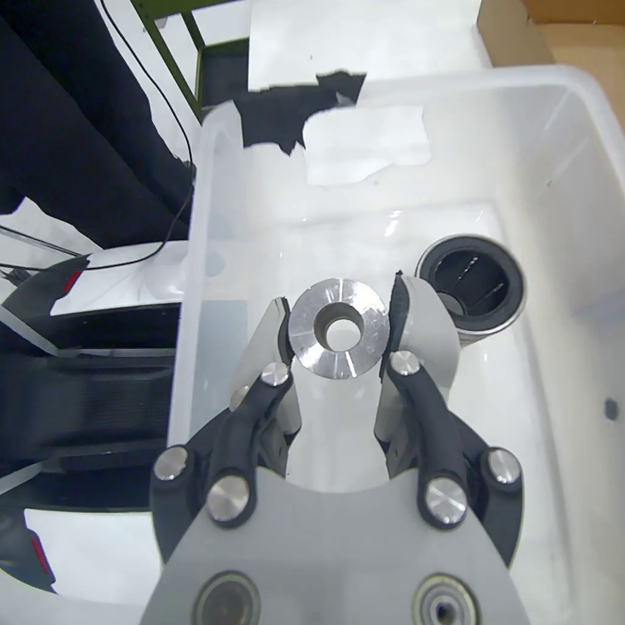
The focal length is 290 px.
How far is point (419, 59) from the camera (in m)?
0.278
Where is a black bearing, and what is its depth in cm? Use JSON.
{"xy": [474, 290], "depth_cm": 16.3}
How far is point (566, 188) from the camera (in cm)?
14.6
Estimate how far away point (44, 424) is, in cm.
44.8
